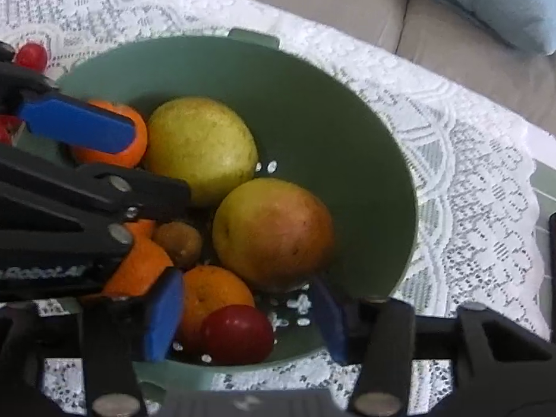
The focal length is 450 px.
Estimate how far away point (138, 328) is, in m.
0.087
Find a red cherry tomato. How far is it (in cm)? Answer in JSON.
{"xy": [34, 54], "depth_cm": 31.7}
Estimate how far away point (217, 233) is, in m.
0.232
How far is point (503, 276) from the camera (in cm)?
28.8
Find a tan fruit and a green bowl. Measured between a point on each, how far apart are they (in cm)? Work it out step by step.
Tan fruit: at (272, 231), depth: about 21.3 cm
Green bowl: at (318, 138), depth: about 27.0 cm
Offset across the image: about 5.9 cm
Depth offset = 27.0 - 21.3 = 5.7 cm
Total distance = sqrt(offset across the image^2 + depth offset^2) = sqrt(5.9^2 + 5.7^2) = 8.2 cm
